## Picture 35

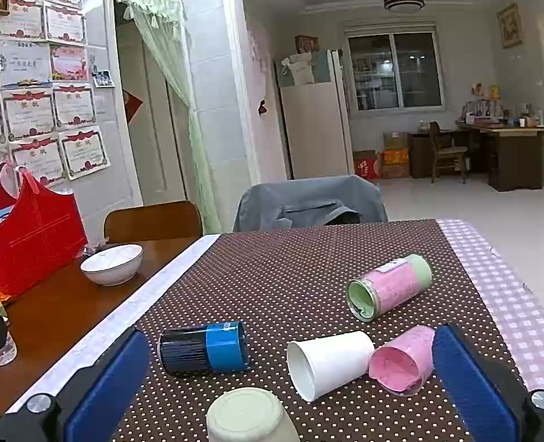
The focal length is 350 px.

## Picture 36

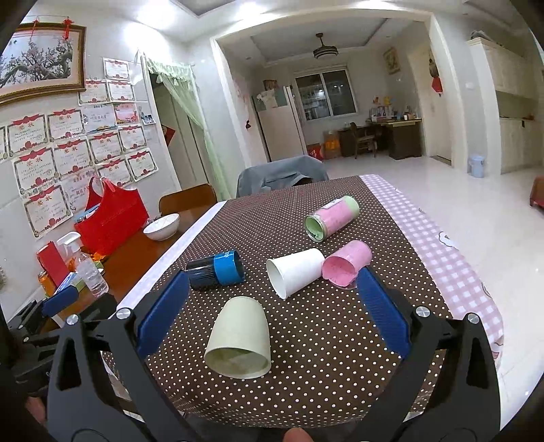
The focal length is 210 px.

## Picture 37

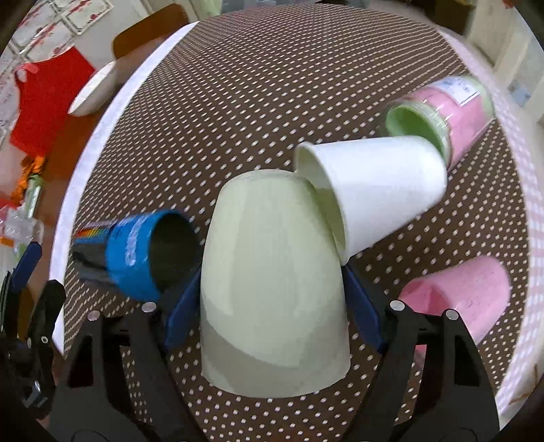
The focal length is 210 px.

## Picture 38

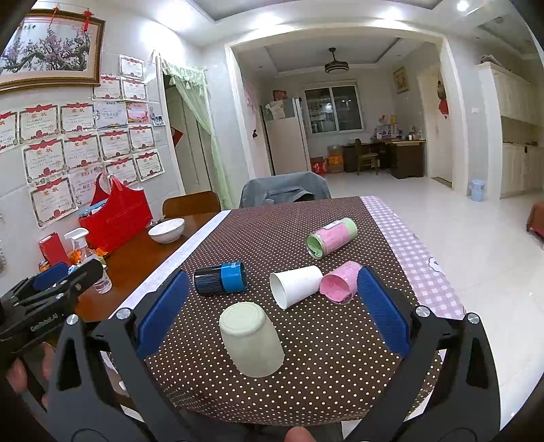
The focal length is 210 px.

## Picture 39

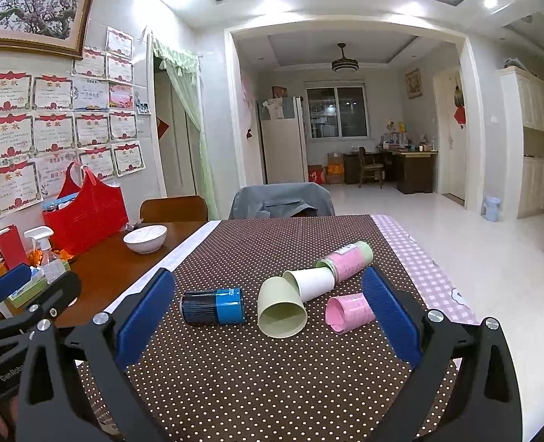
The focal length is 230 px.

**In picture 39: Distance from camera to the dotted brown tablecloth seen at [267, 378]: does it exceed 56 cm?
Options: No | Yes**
No

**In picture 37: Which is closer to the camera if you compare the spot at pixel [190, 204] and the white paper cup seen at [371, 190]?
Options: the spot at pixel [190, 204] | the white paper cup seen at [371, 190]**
the white paper cup seen at [371, 190]

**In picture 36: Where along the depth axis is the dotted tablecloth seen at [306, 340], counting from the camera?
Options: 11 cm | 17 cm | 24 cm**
24 cm

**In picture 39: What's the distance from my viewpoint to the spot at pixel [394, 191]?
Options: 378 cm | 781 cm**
378 cm

